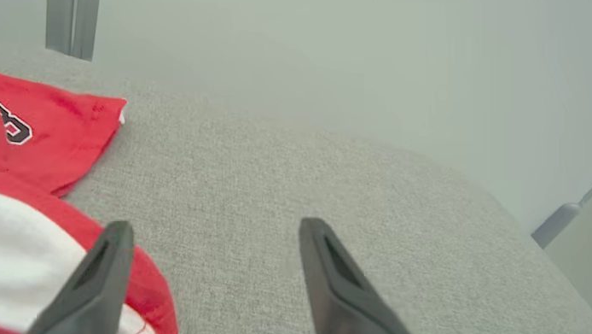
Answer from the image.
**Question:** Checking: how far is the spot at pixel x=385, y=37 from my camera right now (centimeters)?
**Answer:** 70.2 cm

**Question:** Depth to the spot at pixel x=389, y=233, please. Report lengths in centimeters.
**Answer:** 31.5 cm

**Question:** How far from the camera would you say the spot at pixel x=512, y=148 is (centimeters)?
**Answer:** 85.5 cm

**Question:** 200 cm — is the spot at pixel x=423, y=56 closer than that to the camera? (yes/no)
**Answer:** yes

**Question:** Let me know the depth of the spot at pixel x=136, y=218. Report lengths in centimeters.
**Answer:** 21.4 cm

